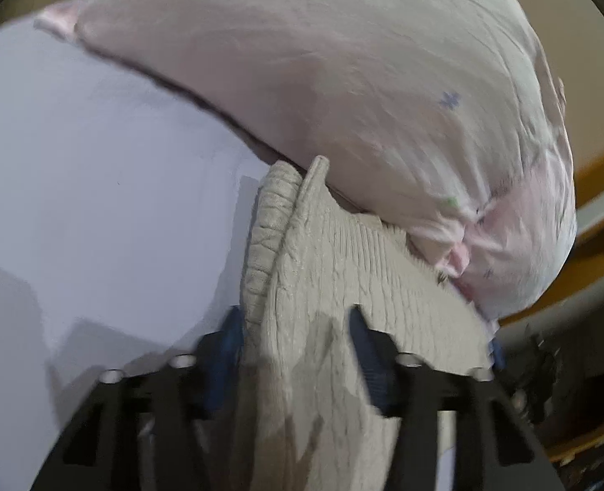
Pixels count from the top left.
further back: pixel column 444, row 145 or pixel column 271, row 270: pixel column 444, row 145
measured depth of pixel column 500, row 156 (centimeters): 19
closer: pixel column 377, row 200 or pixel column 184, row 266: pixel column 184, row 266
